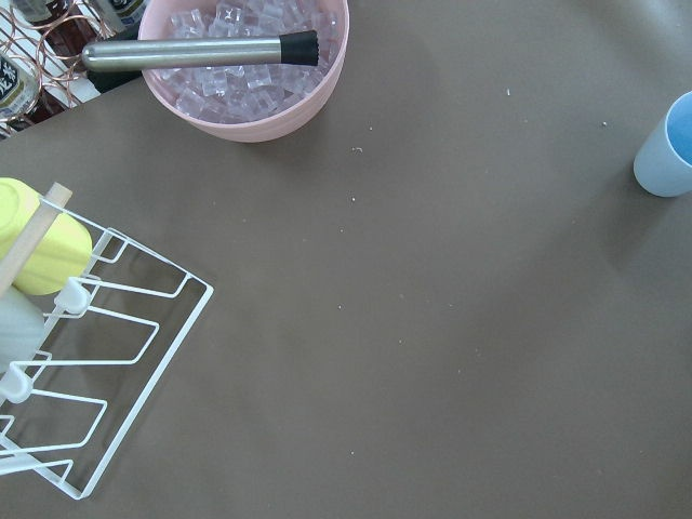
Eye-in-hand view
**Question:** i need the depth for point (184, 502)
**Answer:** Its depth is about 45.9 cm.

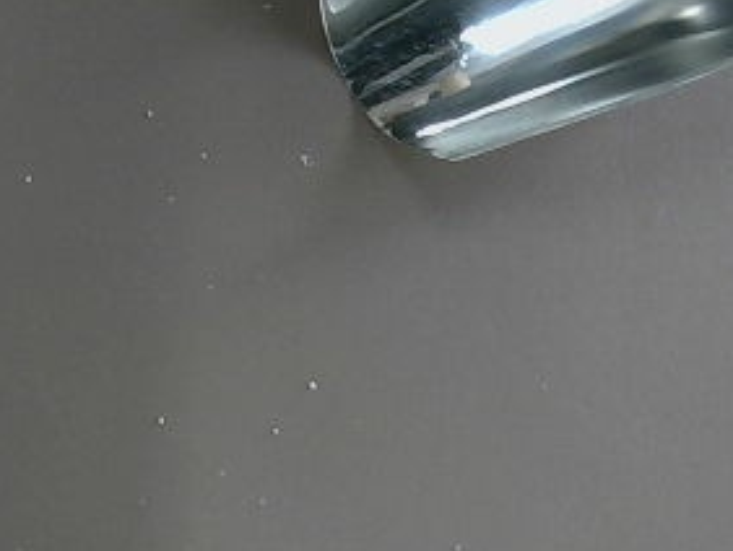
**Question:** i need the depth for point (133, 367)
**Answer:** Its depth is about 34.0 cm.

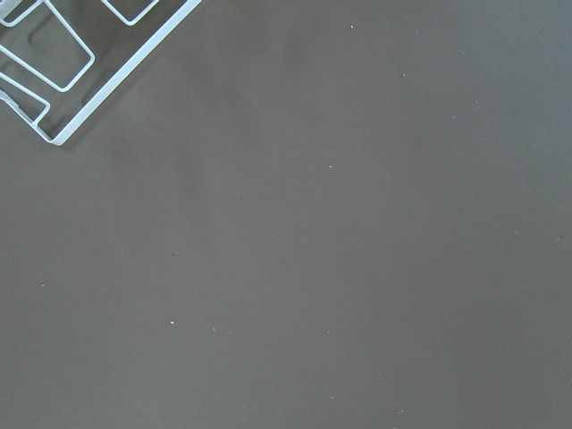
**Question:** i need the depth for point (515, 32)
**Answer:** Its depth is about 38.4 cm.

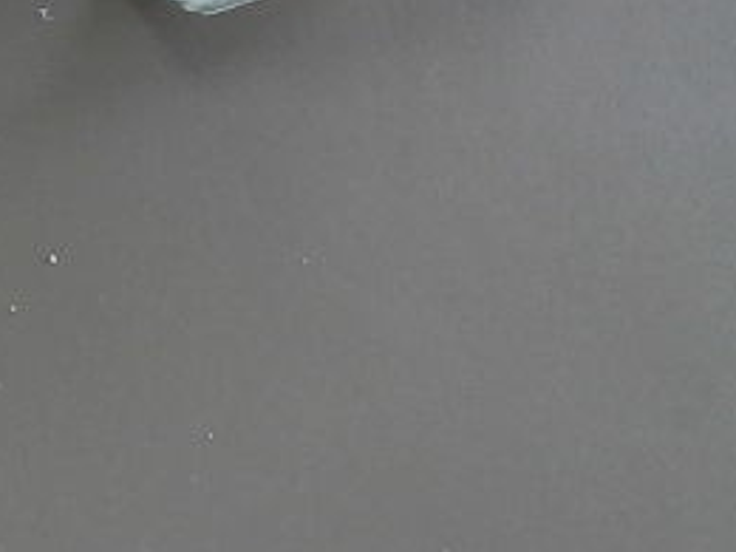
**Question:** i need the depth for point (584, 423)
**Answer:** Its depth is about 36.7 cm.

